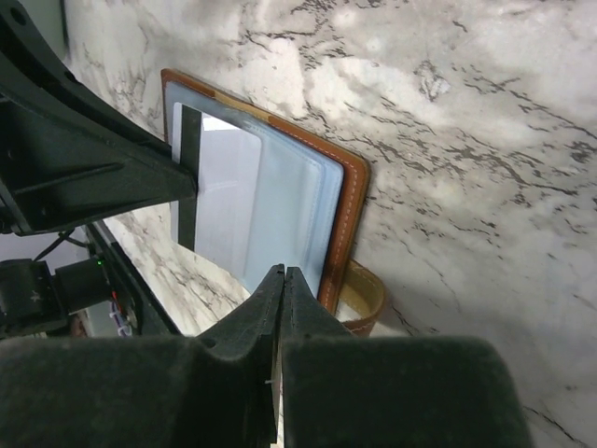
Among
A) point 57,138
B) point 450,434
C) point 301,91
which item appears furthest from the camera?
point 57,138

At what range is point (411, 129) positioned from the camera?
113 millimetres

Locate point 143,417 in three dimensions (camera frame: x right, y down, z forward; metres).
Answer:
(-0.013, 0.015, 0.029)

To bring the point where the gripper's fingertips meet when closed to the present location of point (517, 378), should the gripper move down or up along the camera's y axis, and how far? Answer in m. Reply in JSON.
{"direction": "down", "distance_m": 0.026}

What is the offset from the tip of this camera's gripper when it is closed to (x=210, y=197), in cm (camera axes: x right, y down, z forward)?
(-4.3, -3.5, 4.7)

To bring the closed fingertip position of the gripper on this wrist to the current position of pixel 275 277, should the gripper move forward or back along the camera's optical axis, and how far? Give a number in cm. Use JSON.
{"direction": "back", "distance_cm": 2.0}

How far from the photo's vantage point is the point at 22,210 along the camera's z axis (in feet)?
0.554

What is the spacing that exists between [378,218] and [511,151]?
50mm

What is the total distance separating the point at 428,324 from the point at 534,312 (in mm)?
36

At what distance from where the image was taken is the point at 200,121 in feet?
0.603

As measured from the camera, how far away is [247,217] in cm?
18.4

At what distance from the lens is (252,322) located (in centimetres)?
8.9

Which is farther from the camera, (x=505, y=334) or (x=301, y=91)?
(x=301, y=91)

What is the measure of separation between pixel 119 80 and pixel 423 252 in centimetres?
28.7

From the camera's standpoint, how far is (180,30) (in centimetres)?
20.3

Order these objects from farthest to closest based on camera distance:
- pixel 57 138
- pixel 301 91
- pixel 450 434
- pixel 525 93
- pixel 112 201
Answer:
1. pixel 112 201
2. pixel 57 138
3. pixel 301 91
4. pixel 525 93
5. pixel 450 434

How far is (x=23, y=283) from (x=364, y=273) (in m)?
0.448

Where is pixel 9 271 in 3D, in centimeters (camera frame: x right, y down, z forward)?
(-33.8, 5.1, 41.9)

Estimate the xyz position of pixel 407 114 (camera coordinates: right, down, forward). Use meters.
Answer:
(0.033, -0.035, 0.113)

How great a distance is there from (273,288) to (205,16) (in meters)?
0.145

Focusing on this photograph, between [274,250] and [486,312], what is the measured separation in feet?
0.312

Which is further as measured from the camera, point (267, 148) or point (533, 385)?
point (267, 148)

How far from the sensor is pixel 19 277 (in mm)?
421

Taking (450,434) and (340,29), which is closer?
(450,434)

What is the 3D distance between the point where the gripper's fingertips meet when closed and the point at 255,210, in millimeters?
43

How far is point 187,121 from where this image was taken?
0.190m

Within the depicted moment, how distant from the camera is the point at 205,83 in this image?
0.640 ft
